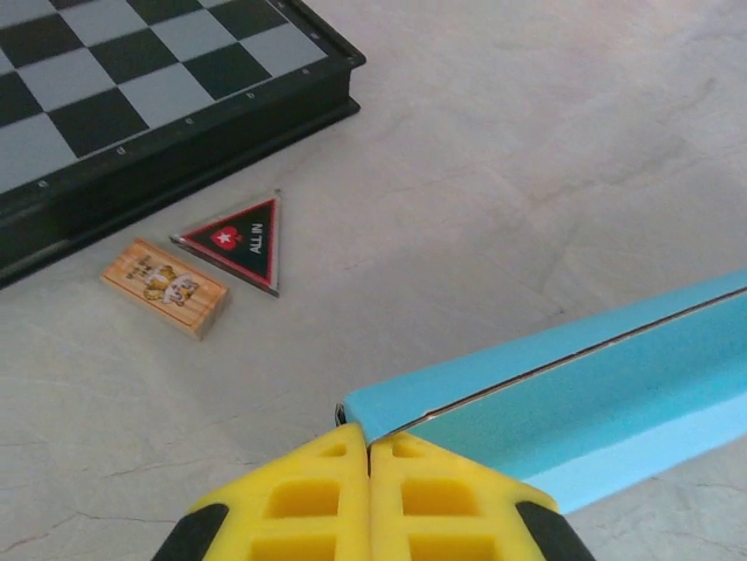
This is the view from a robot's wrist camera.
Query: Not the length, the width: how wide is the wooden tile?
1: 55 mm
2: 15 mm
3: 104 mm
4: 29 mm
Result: 4: 29 mm
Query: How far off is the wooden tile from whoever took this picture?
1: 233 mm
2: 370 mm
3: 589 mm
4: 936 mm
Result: 1: 233 mm
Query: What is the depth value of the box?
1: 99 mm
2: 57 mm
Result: 1: 99 mm
